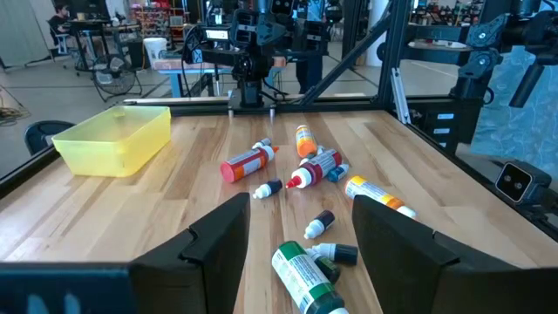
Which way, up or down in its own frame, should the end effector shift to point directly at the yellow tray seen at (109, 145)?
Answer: down
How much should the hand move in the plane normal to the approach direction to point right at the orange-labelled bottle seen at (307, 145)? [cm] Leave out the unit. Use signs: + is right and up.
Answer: [3.7, -9.6]
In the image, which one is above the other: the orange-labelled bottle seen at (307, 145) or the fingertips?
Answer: the orange-labelled bottle seen at (307, 145)
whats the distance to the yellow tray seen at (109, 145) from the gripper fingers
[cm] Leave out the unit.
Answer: 42.2
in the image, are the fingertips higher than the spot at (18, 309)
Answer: yes
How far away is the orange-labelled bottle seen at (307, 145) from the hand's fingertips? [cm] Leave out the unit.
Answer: 41.0
